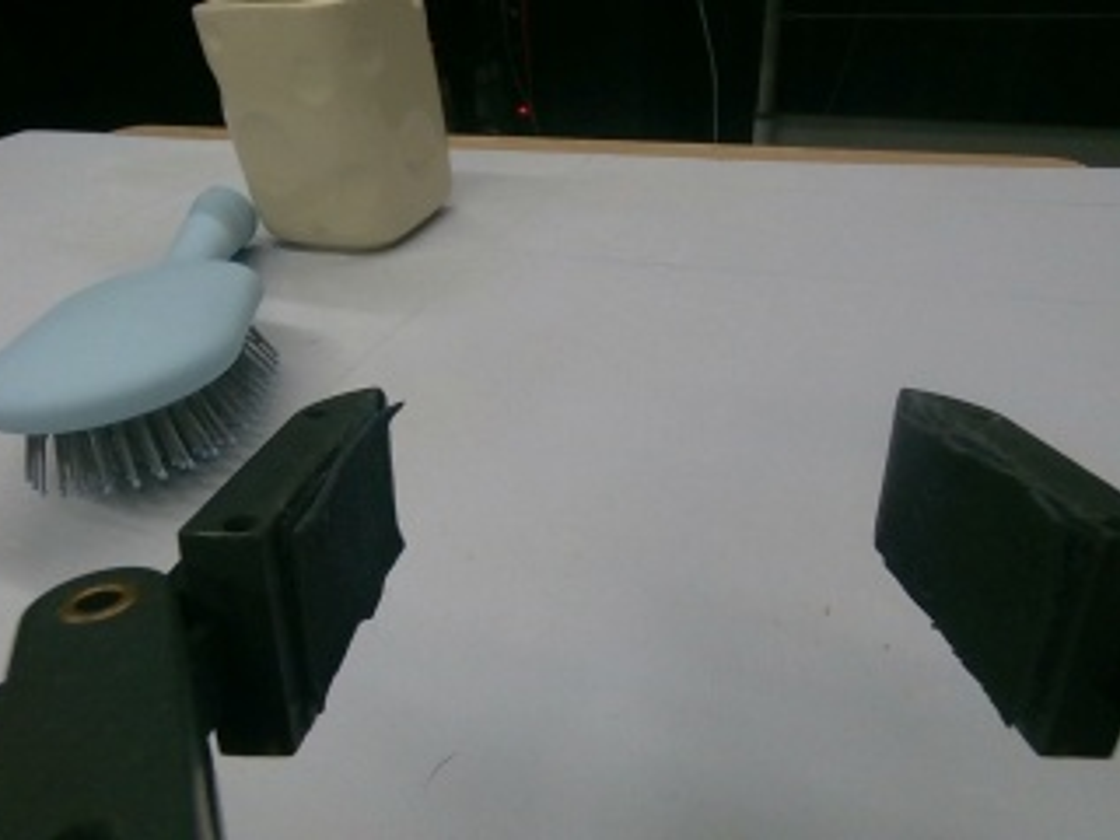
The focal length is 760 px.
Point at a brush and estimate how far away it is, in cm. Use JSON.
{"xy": [127, 383], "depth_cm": 20.0}
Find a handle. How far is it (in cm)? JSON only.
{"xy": [218, 225], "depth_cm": 33.4}
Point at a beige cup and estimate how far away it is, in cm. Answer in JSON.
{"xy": [323, 61], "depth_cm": 30.6}
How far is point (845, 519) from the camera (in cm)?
19.4
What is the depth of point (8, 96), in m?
0.881
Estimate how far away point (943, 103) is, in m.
1.435
